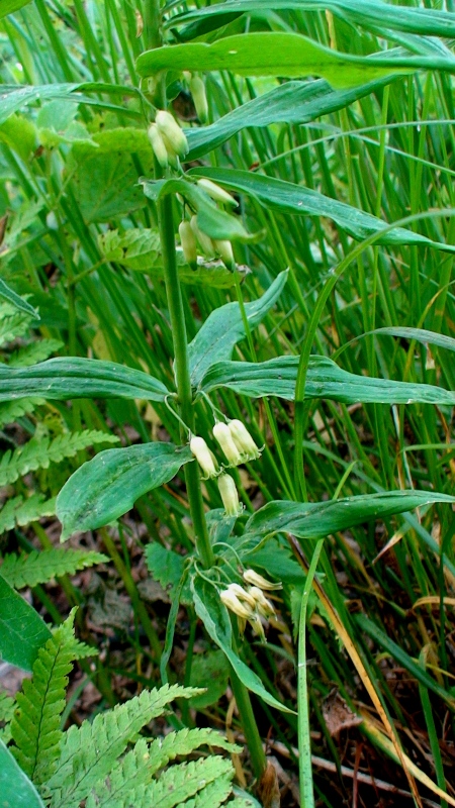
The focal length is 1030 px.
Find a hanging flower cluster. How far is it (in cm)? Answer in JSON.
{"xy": [233, 455], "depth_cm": 49.5}
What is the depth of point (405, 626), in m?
0.637
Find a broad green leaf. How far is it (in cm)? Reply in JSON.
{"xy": [277, 110], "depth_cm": 47.1}
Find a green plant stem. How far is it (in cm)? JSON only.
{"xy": [182, 375], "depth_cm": 50.7}
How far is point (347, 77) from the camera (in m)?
0.394
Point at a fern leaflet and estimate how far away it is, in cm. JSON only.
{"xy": [43, 705], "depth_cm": 45.2}
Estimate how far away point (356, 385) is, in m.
0.494
